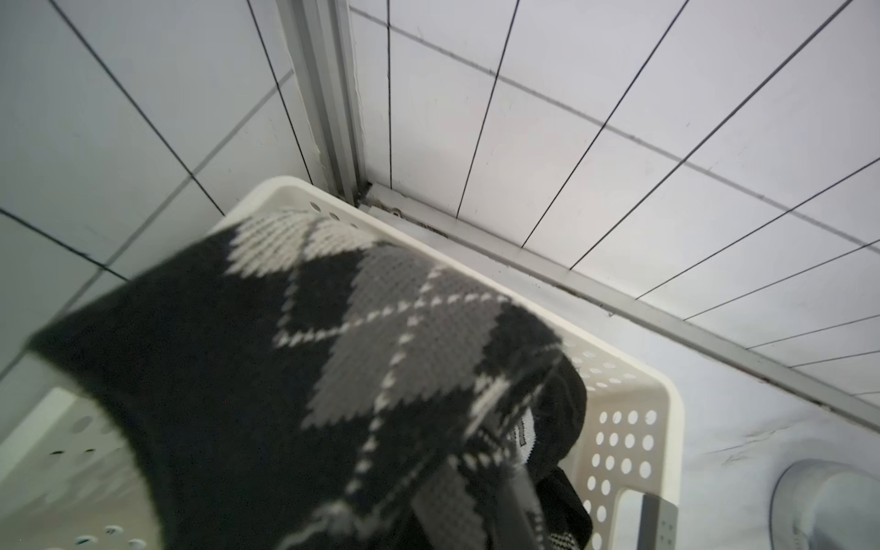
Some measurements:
> What is the full left/right, up/down, forward/back move of the jaws toward the white basket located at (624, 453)? [centimeters] Number only. Use signs: + is right and down and forward.
[11.1, 10.0, 6.9]
